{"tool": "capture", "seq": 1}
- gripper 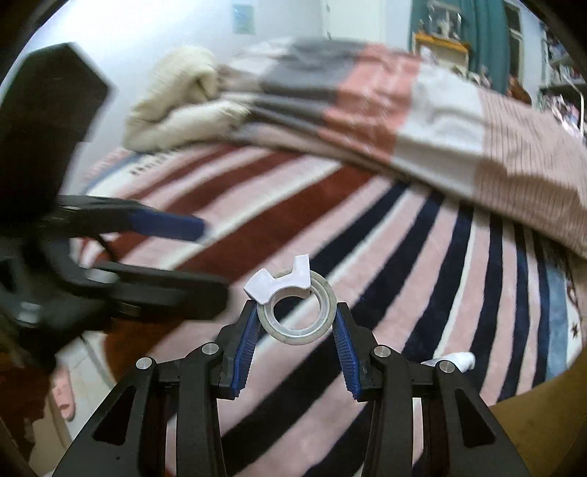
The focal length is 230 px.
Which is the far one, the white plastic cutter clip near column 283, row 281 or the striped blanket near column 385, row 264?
the striped blanket
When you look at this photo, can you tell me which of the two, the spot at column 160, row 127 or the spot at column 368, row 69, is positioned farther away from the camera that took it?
the spot at column 160, row 127
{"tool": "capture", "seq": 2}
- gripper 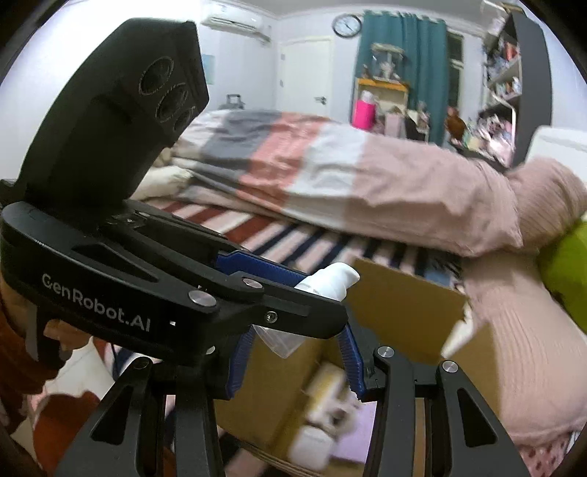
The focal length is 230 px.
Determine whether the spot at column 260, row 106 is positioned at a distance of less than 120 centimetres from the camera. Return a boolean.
false
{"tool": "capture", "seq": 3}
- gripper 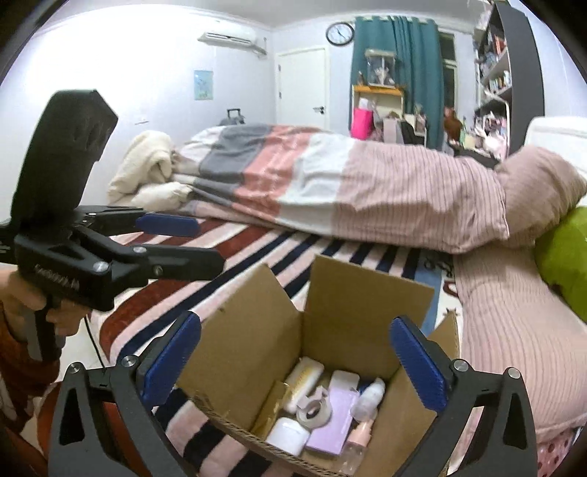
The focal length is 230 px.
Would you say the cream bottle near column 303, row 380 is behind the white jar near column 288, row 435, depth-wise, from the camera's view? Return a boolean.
true
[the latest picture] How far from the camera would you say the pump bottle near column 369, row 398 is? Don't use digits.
twenty-one centimetres
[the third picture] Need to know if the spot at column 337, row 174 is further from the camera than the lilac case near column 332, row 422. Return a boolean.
true
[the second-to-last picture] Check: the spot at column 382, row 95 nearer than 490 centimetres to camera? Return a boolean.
true
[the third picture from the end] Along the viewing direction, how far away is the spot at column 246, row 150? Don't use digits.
forty-eight centimetres
